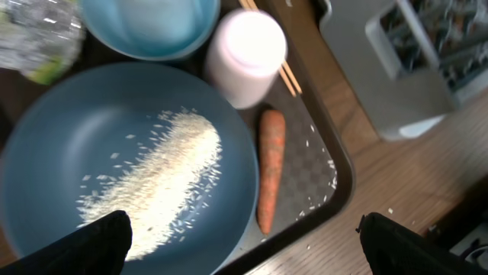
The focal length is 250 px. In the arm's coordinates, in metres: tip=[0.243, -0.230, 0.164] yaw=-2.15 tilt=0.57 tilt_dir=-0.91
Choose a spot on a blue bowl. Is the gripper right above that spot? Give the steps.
Blue bowl: pixel (94, 110)
Where the gripper would land: (212, 183)
Offset right in the image ≈ -0.114 m
Offset up in the image ≈ 0.070 m
Image right, in the arm's axes = (cos(yaw), sin(yaw)) = (cos(-2.15), sin(-2.15)) = (-0.547, -0.837)
Image up, in the arm's axes = (-sin(yaw), cos(yaw)) = (0.837, -0.547)
Move = offset right × image right + offset up × image up = -0.114 × (-0.547, -0.837) + 0.070 × (0.837, -0.547) = (0.121, 0.057) m
New position = tip + move = (0.243, -0.230) + (0.121, 0.057) = (0.364, -0.173) m
Distance to move = √(0.121² + 0.057²) = 0.134 m
Lined up (within 0.02 m)? 0.134 ≥ 0.02, so no
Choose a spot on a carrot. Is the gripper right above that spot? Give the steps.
Carrot: pixel (271, 126)
Where the gripper would land: (212, 183)
Offset right in the image ≈ 0.056 m
Offset up in the image ≈ 0.058 m
Image right, in the arm's axes = (cos(yaw), sin(yaw)) = (cos(-2.15), sin(-2.15)) = (-0.547, -0.837)
Image up, in the arm's axes = (-sin(yaw), cos(yaw)) = (0.837, -0.547)
Move = offset right × image right + offset up × image up = 0.056 × (-0.547, -0.837) + 0.058 × (0.837, -0.547) = (0.018, -0.079) m
New position = tip + move = (0.243, -0.230) + (0.018, -0.079) = (0.261, -0.309) m
Distance to move = √(0.018² + (-0.079)²) = 0.081 m
Lined up (within 0.02 m)? 0.081 ≥ 0.02, so no
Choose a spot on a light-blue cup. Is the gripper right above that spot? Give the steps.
Light-blue cup: pixel (155, 30)
Where the gripper would land: (212, 183)
Offset right in the image ≈ -0.062 m
Offset up in the image ≈ 0.158 m
Image right, in the arm's axes = (cos(yaw), sin(yaw)) = (cos(-2.15), sin(-2.15)) = (-0.547, -0.837)
Image up, in the arm's axes = (-sin(yaw), cos(yaw)) = (0.837, -0.547)
Move = offset right × image right + offset up × image up = -0.062 × (-0.547, -0.837) + 0.158 × (0.837, -0.547) = (0.166, -0.035) m
New position = tip + move = (0.243, -0.230) + (0.166, -0.035) = (0.409, -0.265) m
Distance to move = √(0.166² + (-0.035)²) = 0.170 m
Lined up (within 0.02 m)? 0.170 ≥ 0.02, so no
